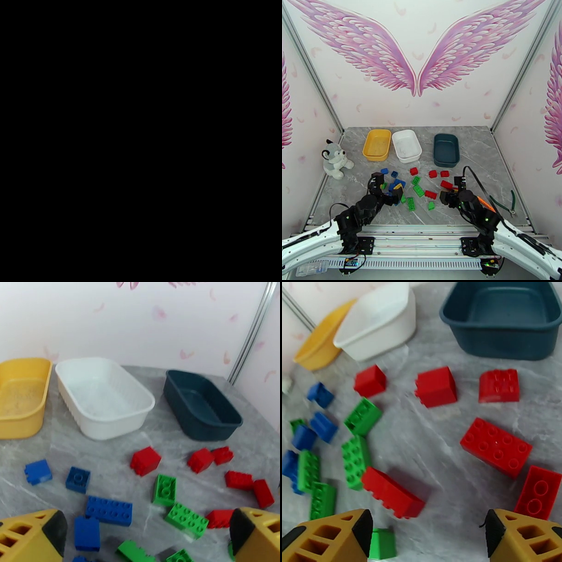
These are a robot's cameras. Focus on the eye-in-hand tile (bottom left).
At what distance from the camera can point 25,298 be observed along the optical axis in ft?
1.239

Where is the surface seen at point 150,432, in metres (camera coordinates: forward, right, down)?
(0.414, 0.021, 0.022)

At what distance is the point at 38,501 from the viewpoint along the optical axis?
0.238 meters

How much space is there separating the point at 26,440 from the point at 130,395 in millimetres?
254

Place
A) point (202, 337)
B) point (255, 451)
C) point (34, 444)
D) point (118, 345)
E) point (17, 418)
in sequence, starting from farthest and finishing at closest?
1. point (202, 337)
2. point (118, 345)
3. point (255, 451)
4. point (34, 444)
5. point (17, 418)

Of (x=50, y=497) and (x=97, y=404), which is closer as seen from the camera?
(x=50, y=497)

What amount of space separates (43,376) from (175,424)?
0.363 m

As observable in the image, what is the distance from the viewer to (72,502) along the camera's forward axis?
25.4 cm

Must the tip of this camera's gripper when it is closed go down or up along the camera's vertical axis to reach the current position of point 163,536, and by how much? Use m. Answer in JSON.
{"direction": "down", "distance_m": 0.118}

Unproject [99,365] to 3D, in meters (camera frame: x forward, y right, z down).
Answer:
(0.500, -0.111, -0.152)

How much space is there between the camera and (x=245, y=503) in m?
0.318

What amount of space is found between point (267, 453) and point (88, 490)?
0.486 meters

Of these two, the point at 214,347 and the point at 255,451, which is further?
the point at 214,347

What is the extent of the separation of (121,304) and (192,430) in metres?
0.424

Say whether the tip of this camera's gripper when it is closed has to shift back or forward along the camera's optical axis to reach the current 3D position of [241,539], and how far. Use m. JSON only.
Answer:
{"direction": "back", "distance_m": 0.018}

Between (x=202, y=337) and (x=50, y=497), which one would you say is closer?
(x=50, y=497)

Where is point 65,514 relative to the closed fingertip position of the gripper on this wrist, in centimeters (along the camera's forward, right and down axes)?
(14.8, -11.5, 8.0)

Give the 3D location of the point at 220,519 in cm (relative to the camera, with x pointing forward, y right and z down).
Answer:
(24.9, 12.2, 15.0)

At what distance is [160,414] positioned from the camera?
0.474 m

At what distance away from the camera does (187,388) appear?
23.34 inches

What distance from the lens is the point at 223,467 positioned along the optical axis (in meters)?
0.384

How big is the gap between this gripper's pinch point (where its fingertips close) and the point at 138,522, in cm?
19.3

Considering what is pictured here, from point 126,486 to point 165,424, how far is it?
0.631 ft

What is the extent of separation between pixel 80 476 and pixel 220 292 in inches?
29.06

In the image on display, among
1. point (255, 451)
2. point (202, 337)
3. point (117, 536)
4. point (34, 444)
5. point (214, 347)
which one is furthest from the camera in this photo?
point (214, 347)

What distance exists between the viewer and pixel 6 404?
36.1 centimetres

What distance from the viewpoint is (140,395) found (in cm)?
42.6
